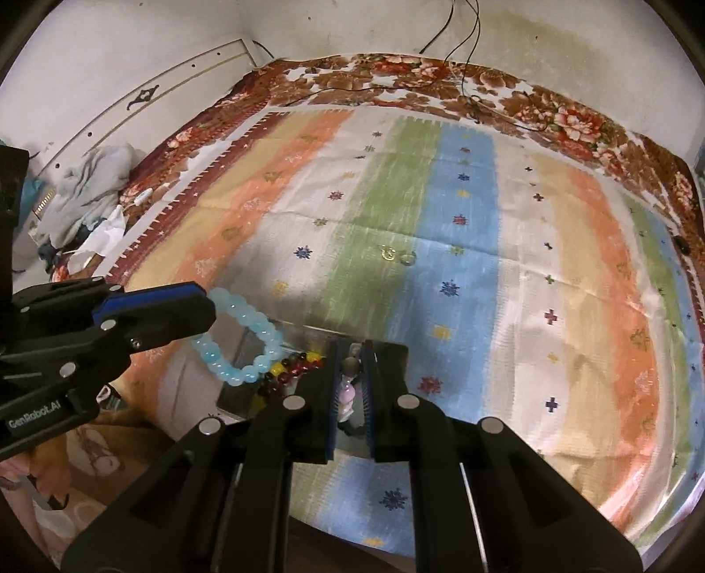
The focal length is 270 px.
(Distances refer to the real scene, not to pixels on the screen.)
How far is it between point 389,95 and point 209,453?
858 millimetres

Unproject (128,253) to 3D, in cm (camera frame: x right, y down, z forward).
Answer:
(-41.1, -6.0, 37.0)

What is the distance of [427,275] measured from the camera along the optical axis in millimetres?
318

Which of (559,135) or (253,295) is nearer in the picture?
(253,295)

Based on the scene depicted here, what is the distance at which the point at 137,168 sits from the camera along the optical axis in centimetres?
57.0

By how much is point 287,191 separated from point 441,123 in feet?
1.330

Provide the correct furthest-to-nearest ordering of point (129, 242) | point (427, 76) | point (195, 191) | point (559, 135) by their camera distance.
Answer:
1. point (427, 76)
2. point (559, 135)
3. point (195, 191)
4. point (129, 242)

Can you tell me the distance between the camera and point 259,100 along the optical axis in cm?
70.5

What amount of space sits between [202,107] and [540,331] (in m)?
1.192

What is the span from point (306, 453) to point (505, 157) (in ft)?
1.977

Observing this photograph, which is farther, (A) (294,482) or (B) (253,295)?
(B) (253,295)

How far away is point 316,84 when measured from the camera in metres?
0.718

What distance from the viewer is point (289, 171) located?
454 mm

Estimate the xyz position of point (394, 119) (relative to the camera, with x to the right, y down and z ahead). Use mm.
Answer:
(99, -395, 551)

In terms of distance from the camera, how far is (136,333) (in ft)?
0.251

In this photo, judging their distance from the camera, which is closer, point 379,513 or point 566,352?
point 379,513

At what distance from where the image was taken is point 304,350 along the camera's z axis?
26.5 centimetres

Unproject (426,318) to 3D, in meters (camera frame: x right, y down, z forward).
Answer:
(0.080, 0.035, 0.287)

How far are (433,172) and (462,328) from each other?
289 millimetres

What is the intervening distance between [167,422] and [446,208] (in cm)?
46.9

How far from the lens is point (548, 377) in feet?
0.748

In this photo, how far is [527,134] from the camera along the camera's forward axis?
525 mm

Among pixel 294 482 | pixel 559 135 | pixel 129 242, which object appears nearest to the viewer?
pixel 294 482
